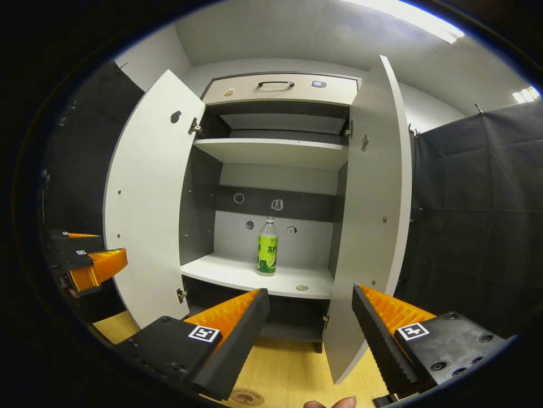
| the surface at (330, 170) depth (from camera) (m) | 0.695 |
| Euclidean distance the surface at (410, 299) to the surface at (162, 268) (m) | 1.279 |
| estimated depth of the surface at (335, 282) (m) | 0.403 |
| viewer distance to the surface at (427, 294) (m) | 0.616 |
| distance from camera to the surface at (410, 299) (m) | 0.727 |
